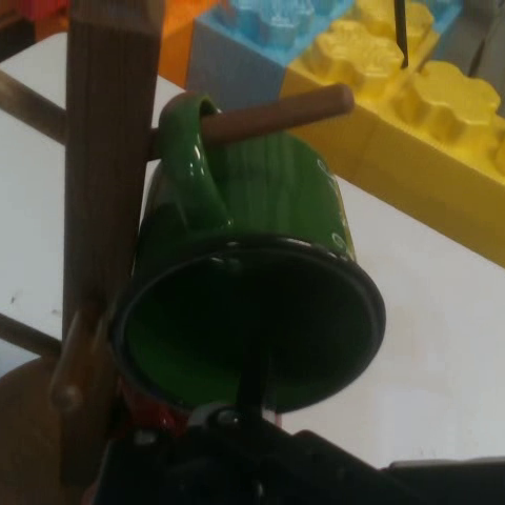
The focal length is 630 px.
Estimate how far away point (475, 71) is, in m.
1.089
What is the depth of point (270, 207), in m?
0.176
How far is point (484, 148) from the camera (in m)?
0.890
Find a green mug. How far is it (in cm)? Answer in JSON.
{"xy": [189, 297], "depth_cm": 22.9}
